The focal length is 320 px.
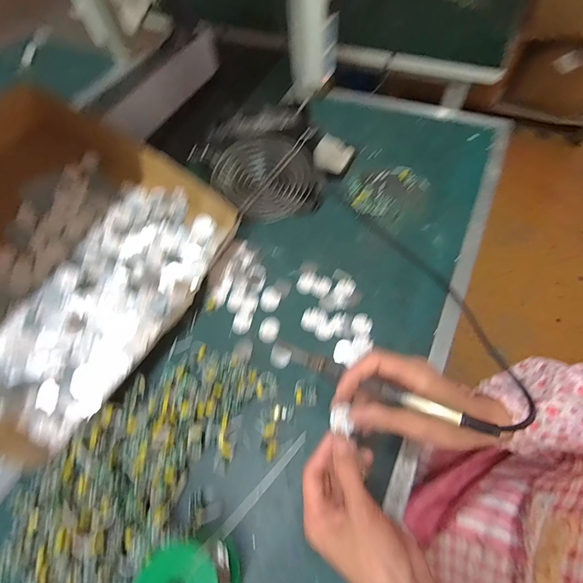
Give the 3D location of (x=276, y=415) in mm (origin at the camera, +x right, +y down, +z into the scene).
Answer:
(-17, 137, 354)

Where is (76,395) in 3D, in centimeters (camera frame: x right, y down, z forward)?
(-25.2, 12.1, 37.3)

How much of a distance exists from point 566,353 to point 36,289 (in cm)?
146.6

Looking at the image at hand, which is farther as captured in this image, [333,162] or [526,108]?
[526,108]

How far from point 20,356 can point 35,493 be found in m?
0.150

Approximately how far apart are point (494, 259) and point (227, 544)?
1406 millimetres

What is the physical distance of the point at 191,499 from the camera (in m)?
0.322

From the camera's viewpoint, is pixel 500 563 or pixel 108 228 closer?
pixel 500 563

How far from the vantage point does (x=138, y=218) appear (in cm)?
46.1

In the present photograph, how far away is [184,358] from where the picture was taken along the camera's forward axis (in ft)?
1.311

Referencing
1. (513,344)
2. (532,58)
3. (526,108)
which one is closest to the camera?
(513,344)

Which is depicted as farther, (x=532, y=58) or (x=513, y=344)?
(x=532, y=58)

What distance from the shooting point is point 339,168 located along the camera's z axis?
511 millimetres

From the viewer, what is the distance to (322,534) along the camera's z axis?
0.246 m

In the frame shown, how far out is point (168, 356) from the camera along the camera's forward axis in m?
0.401

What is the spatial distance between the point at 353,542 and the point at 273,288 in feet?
0.955

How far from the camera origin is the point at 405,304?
42.7cm

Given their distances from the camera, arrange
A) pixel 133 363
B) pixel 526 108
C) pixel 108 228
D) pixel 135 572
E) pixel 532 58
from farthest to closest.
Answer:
1. pixel 526 108
2. pixel 532 58
3. pixel 108 228
4. pixel 133 363
5. pixel 135 572

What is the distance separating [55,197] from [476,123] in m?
0.697

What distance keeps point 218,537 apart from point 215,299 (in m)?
0.261

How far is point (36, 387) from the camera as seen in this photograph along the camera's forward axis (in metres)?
0.377

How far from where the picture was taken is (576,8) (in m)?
1.288

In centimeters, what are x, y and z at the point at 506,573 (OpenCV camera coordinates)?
(20.2, 26.5, 29.9)
